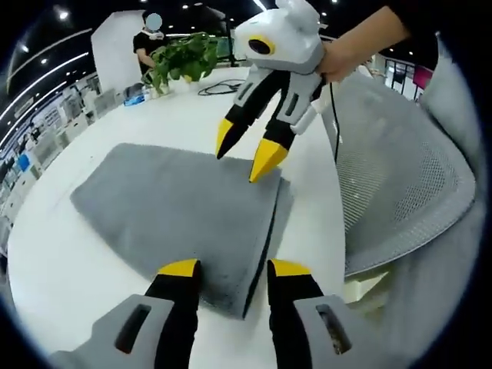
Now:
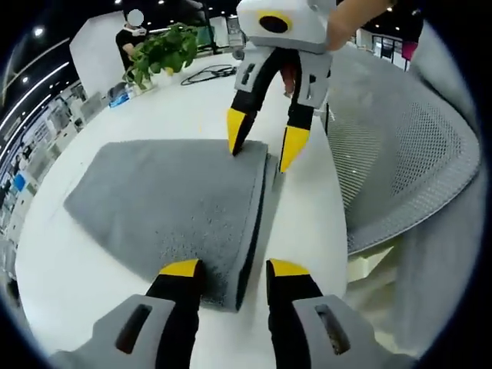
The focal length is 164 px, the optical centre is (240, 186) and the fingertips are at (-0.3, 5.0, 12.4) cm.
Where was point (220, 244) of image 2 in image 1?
[231, 254]
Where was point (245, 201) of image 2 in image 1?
[257, 218]
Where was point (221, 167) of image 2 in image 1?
[237, 186]
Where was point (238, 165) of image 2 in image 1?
[253, 186]
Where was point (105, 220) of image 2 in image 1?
[114, 219]
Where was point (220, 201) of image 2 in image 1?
[234, 216]
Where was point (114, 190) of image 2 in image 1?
[124, 191]
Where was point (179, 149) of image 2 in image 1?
[193, 160]
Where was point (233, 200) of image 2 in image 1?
[245, 216]
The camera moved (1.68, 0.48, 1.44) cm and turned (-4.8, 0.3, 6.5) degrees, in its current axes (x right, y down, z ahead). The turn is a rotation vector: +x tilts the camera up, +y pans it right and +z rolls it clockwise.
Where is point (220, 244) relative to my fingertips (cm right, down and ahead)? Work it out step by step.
Same point in image 1: (231, 254)
Lens distortion: too large to triangulate
Depth by eye ~ 12.6 cm
Right of the camera ~ -1.6 cm
Down from the camera ~ 4.7 cm
Offset = (right, down, depth) - fingertips = (-1.6, 4.7, 12.6) - (-0.3, 5.0, 12.4) = (-1.3, -0.3, 0.2) cm
Between the fingers? yes
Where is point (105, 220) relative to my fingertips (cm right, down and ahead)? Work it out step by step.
Same point in image 1: (114, 219)
Lens distortion: too large to triangulate
Depth by eye ~ 15.3 cm
Right of the camera ~ -17.3 cm
Down from the camera ~ 4.3 cm
Offset = (right, down, depth) - fingertips = (-17.3, 4.3, 15.3) - (-0.3, 5.0, 12.4) = (-17.0, -0.7, 2.9) cm
Between the fingers? no
